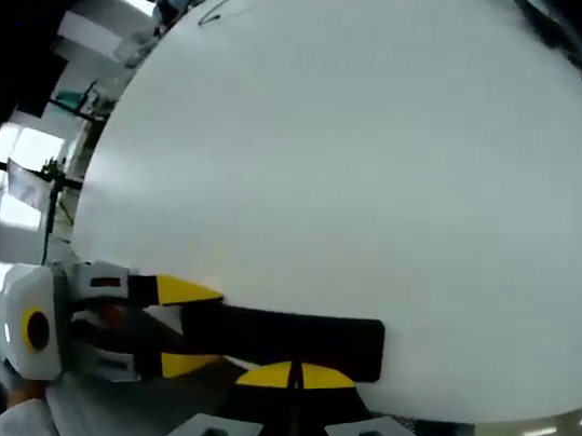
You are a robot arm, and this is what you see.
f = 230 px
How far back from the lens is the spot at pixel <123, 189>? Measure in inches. About 12.1 in.
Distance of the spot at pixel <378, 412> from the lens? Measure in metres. The camera is 0.097 m from the spot at pixel <378, 412>.
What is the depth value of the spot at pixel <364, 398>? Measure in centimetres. About 10.3 cm.
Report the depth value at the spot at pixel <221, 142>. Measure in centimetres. The camera is 21.3 cm from the spot at pixel <221, 142>.
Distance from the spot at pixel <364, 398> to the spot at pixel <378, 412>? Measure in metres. Somewhere around 0.016 m.
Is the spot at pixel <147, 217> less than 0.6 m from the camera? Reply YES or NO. YES
